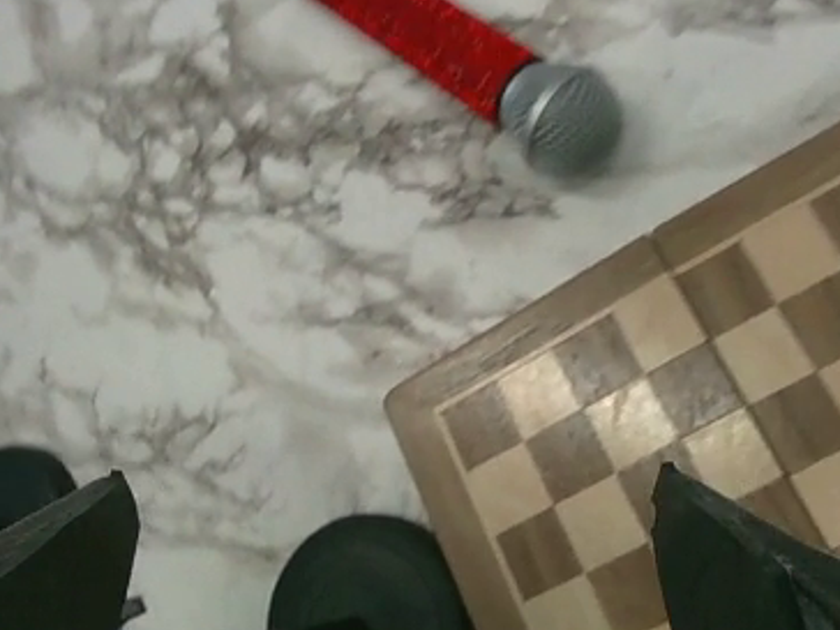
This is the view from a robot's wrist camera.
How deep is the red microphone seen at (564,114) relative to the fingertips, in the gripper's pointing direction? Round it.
~25 centimetres
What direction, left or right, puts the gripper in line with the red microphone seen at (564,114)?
right
